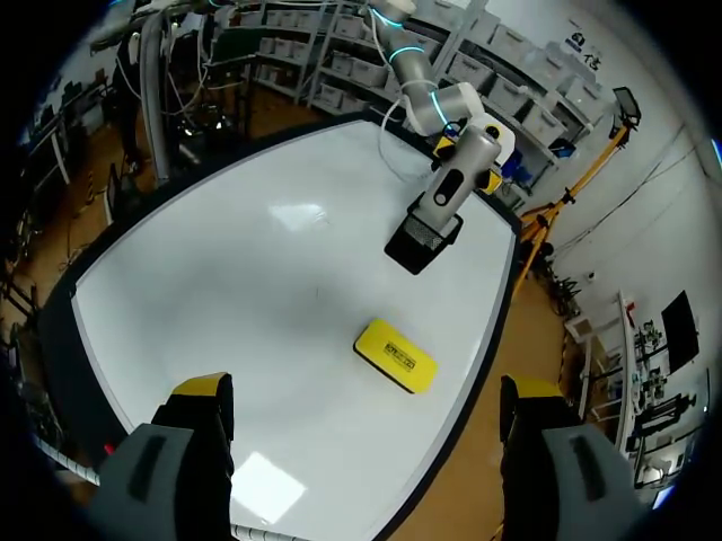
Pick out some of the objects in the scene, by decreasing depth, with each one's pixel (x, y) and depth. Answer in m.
- grey storage bin: [329, 95]; 1.926 m
- grey storage bin: [350, 103]; 1.877 m
- grey storage bin: [369, 74]; 1.490 m
- white desk: [266, 272]; 0.308 m
- yellow whiteboard eraser: [380, 344]; 0.282 m

